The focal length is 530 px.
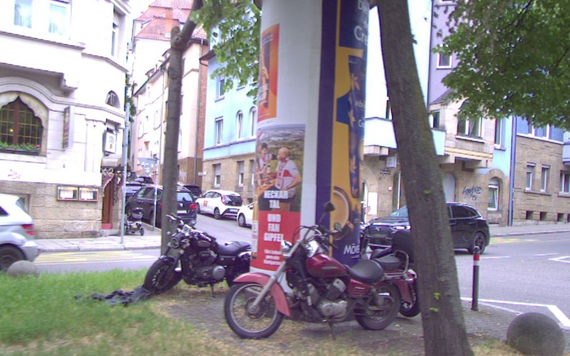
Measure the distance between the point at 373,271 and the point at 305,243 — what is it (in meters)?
0.83

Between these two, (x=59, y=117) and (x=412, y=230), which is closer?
(x=412, y=230)

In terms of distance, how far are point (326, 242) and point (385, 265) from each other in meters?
0.66

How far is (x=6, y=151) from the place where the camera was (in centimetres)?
1577

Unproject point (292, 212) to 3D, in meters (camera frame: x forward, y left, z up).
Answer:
(6.11, -0.08, -0.38)

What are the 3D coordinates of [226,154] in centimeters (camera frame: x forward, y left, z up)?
(3477, 393, 148)

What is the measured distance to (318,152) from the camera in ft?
20.2

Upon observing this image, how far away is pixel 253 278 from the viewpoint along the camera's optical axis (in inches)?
200

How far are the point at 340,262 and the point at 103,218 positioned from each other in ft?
49.3

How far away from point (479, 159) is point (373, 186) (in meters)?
7.02

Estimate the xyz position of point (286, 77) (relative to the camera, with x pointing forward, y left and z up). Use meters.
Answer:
(6.22, 0.00, 1.12)

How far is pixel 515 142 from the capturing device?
33174 millimetres

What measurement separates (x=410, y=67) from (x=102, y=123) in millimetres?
15547

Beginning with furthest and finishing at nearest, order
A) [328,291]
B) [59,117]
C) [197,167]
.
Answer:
[197,167] > [59,117] > [328,291]

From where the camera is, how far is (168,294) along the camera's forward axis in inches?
278

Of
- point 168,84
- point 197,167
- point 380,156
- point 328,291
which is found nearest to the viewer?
point 328,291

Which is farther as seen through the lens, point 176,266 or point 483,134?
point 483,134

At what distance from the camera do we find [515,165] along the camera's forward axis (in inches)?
1304

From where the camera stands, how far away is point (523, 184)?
33931 millimetres

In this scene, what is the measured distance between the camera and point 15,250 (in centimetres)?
913

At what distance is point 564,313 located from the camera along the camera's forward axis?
7.73 m

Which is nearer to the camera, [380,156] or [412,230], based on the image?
[412,230]

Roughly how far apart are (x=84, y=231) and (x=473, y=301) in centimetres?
1323
